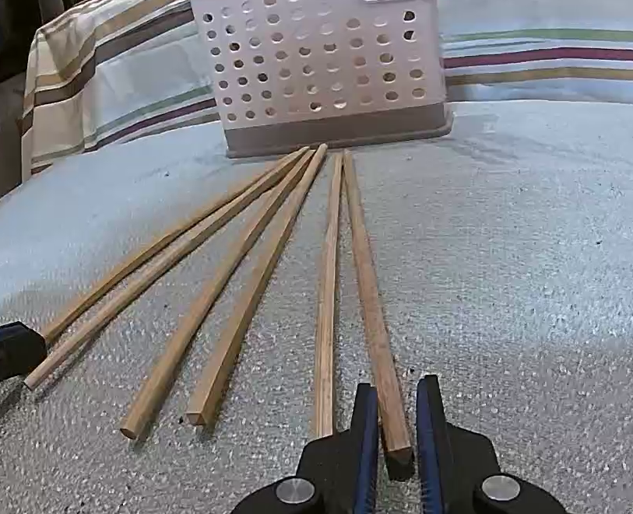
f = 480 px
The camera sees point (527, 125) at a depth of 31 centimeters.
The camera sees the loose chopsticks near (251, 304) at a depth of 19 centimeters.
The camera sees the striped cloth near (623, 14) at a depth of 36 centimeters.
The camera sees point (571, 469) at a depth of 10 centimeters.
The camera sees the pale perforated utensil holder near (319, 67) at a depth of 33 centimeters.
The camera sees point (54, 421) at a depth of 16 centimeters.
